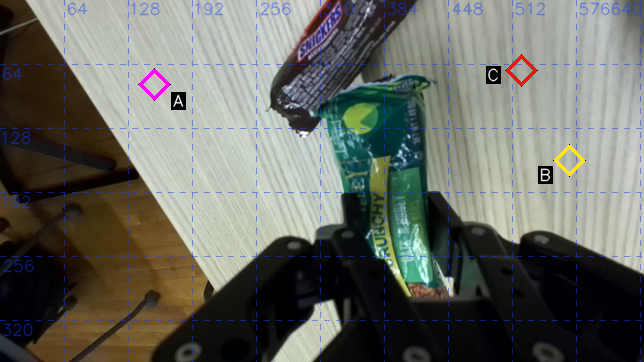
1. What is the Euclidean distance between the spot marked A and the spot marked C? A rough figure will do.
The direct distance between the spot marked A and the spot marked C works out to 208 millimetres.
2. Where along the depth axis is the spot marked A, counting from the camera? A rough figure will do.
Relative to the camera, the spot marked A sits at a depth of 228 millimetres.
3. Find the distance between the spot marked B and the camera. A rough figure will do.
The photo places the spot marked B at a depth of 200 millimetres.
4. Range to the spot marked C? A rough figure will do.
The distance between the lens and the spot marked C is 180 millimetres.
